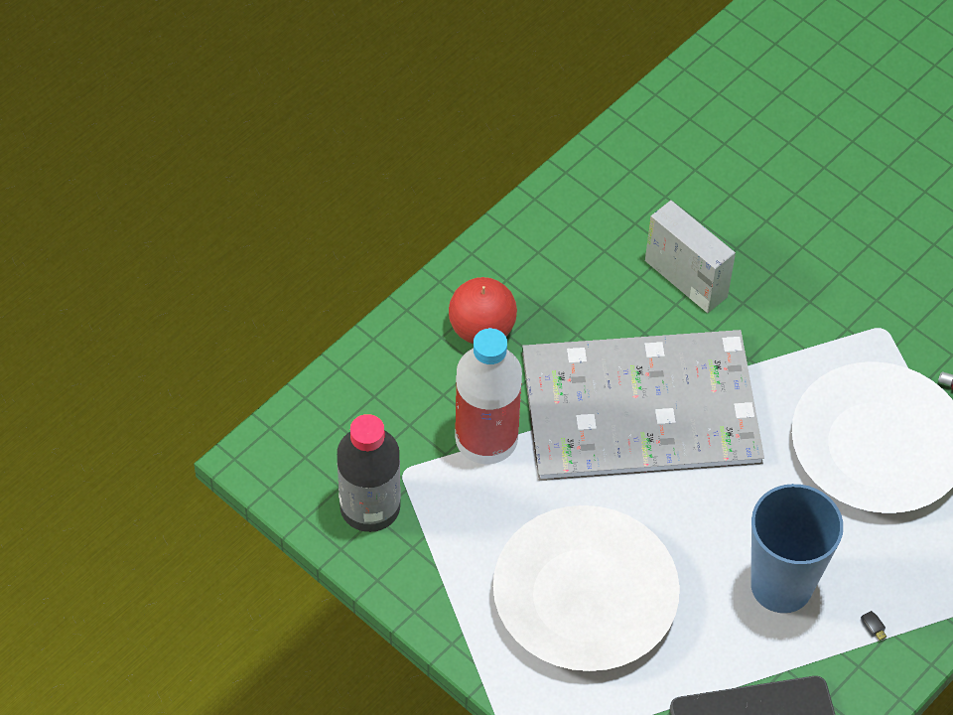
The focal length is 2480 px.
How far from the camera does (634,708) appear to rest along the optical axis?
2.18 metres

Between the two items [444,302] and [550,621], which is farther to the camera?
[444,302]

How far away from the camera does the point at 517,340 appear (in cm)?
239.4

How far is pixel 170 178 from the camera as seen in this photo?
3547mm

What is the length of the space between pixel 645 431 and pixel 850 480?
19.5 centimetres

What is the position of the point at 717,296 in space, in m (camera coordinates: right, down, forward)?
(0.233, -0.059, 2.403)

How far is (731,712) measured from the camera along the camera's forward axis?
217.3 centimetres

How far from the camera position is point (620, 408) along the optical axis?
7.674ft

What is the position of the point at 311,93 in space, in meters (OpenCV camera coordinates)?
(-0.242, -0.386, 3.636)

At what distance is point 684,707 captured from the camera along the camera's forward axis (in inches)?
85.63

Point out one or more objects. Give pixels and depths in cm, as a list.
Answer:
- book (641,405): 234.1 cm

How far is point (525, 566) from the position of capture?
2247 mm

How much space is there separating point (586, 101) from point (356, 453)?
1.54m

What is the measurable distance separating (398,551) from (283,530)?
0.354 ft

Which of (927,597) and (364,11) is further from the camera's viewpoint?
(364,11)

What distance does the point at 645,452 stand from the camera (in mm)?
2313

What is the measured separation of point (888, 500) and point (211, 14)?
1.75 metres

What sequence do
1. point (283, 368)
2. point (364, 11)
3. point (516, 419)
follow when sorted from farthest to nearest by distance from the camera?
1. point (364, 11)
2. point (283, 368)
3. point (516, 419)
